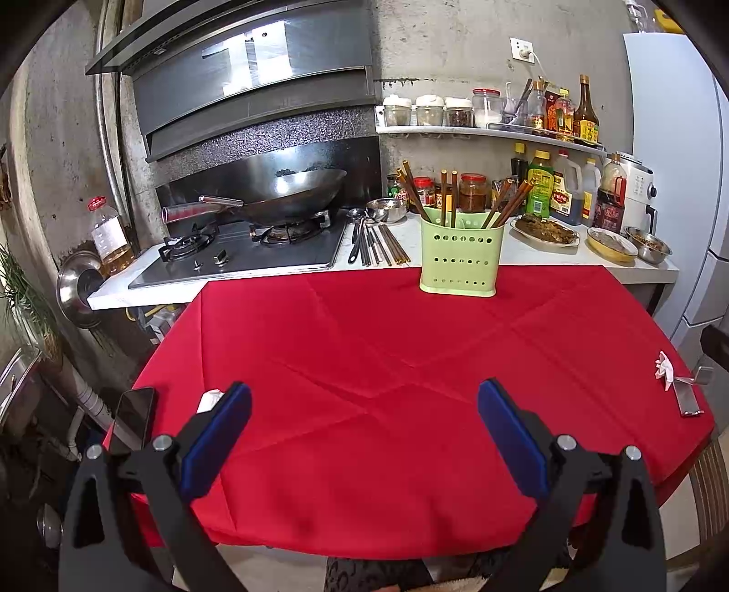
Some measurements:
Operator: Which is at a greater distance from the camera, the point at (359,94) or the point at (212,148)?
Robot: the point at (212,148)
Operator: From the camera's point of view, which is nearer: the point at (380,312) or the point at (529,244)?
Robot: the point at (380,312)
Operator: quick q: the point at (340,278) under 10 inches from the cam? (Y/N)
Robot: N
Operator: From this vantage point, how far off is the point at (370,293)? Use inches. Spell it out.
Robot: twenty inches
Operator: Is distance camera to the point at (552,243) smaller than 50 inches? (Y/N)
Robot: Y
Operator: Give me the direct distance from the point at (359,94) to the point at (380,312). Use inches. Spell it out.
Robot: twenty-seven inches
